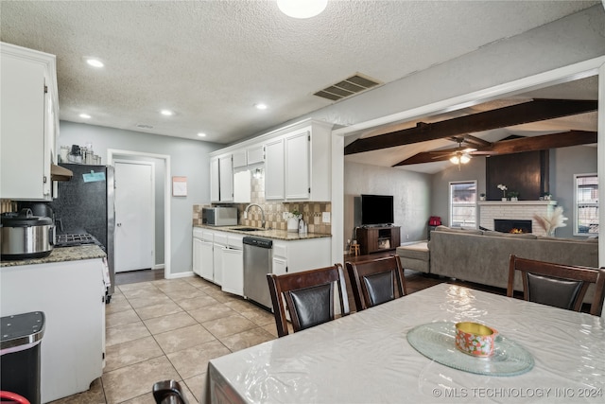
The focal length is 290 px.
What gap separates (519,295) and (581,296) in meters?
3.18

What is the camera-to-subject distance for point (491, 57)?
223 cm

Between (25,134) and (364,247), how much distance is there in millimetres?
6997

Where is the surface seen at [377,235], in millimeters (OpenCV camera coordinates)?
(2044, 900, 7969)

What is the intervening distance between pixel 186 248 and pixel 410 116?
436 cm

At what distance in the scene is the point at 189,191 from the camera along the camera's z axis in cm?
536

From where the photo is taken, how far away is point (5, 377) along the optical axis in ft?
4.93

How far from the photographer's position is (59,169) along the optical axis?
2.55 m

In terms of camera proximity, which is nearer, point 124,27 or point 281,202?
point 124,27

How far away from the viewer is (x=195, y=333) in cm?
292

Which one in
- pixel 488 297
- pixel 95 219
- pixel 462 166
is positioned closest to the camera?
pixel 488 297

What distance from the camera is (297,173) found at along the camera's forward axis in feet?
11.7

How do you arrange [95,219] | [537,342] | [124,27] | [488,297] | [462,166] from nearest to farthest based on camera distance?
[537,342]
[488,297]
[124,27]
[95,219]
[462,166]

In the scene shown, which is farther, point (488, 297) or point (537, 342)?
point (488, 297)

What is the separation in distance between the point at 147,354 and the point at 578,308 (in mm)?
3051

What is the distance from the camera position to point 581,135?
6004mm

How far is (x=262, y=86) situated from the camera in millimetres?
3025

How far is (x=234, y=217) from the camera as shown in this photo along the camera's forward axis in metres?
5.23

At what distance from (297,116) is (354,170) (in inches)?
168

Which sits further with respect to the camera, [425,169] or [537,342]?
[425,169]

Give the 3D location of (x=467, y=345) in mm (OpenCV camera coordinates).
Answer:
(575, 501, 1021)

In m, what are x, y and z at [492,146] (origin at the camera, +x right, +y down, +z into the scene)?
(4.74, -1.39, 7.33)

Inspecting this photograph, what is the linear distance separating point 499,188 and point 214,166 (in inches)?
324
